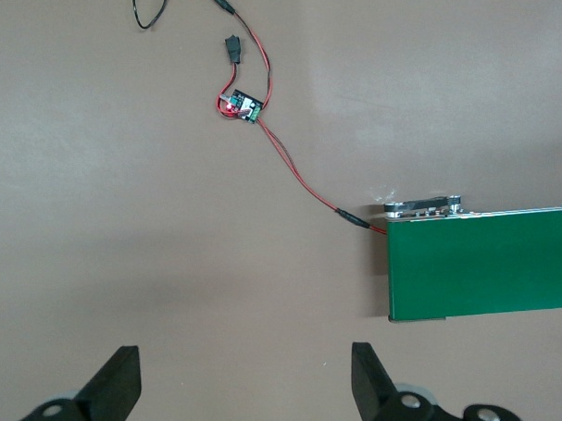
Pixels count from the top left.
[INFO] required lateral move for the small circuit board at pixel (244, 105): Left.
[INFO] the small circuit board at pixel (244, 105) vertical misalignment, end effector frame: Up: 19.7 centimeters.
